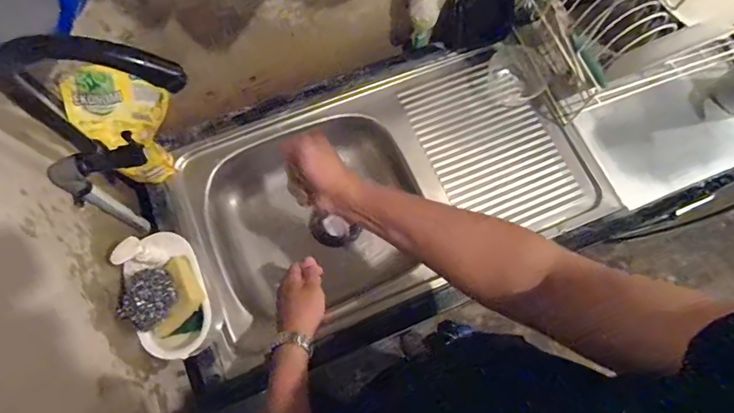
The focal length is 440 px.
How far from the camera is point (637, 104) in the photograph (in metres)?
0.847

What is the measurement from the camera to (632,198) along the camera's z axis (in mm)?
811

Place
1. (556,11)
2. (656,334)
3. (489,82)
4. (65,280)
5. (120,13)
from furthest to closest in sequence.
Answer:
1. (489,82)
2. (556,11)
3. (120,13)
4. (65,280)
5. (656,334)

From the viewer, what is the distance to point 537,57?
0.859 m

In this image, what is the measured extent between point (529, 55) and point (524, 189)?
264mm

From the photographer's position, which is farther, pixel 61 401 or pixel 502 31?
pixel 502 31

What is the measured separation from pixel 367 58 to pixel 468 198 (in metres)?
0.358

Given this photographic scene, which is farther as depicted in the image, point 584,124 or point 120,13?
point 584,124

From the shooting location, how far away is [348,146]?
35.45 inches

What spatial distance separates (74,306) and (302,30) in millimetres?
589

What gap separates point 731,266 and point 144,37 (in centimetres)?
215.3

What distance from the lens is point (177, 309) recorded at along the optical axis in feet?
2.074

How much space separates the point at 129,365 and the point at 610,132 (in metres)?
0.905

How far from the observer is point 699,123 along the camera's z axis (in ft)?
2.822

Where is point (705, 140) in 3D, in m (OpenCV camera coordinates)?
(0.656, -0.127, 0.847)

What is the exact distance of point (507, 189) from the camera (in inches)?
35.59

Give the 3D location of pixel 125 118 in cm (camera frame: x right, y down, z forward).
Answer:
(-40.4, -14.7, 72.9)

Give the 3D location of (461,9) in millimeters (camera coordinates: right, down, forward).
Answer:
(184, -385, 852)

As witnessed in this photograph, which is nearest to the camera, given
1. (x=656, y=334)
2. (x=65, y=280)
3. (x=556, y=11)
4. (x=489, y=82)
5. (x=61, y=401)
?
(x=656, y=334)

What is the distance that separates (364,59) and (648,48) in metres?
0.544

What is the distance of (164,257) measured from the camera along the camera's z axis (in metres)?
0.667

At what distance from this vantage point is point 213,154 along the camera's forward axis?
32.64 inches

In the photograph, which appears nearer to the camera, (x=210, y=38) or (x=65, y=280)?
(x=65, y=280)
